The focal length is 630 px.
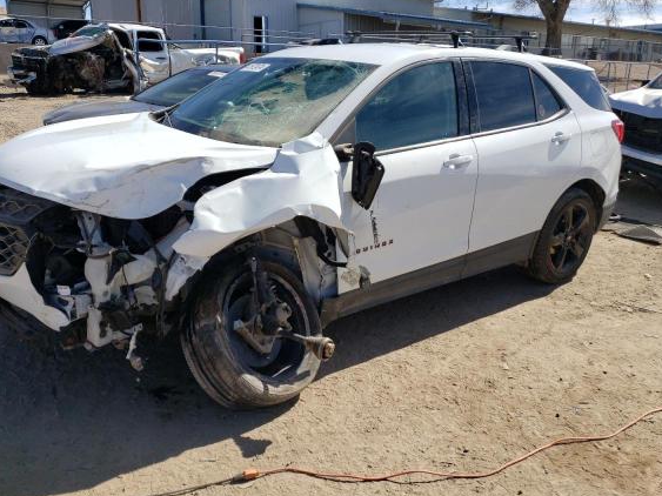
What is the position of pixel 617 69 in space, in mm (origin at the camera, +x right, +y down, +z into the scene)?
(9457, -5877, 20868)

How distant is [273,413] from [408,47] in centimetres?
252

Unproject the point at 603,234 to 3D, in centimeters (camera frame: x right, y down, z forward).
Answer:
(304, -15, 709)

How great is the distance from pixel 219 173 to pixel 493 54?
242cm

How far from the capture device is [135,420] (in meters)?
3.29

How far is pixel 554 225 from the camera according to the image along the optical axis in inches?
194

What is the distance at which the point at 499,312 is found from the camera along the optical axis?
4.84m

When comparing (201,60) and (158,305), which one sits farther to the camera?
(201,60)

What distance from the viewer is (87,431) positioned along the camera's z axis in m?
3.18

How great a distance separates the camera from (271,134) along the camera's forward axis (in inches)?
140

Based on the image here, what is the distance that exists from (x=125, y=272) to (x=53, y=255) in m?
0.41

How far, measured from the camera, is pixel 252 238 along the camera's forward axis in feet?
10.8

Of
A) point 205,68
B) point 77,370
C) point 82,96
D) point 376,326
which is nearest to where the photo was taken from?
point 77,370

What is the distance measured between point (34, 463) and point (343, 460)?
1.46 m

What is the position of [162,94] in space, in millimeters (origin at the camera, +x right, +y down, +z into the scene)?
(-2355, -2149, 8733)

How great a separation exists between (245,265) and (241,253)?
6cm

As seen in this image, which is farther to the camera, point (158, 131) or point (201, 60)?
point (201, 60)

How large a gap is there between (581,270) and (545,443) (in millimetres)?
2886

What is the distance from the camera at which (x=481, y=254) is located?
444 centimetres

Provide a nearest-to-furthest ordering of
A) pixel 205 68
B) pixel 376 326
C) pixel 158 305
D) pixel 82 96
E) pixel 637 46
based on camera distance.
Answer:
pixel 158 305 < pixel 376 326 < pixel 205 68 < pixel 82 96 < pixel 637 46

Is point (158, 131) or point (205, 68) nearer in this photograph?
point (158, 131)

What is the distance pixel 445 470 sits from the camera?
3053 mm

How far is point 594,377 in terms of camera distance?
3960mm
